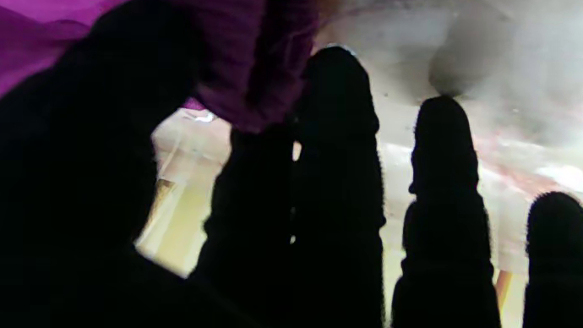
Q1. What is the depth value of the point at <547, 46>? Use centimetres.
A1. 11.1

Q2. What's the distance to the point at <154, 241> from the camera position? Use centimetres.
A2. 61.0

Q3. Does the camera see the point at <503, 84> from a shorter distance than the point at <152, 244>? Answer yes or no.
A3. Yes.

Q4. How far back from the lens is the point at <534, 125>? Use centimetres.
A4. 15.6

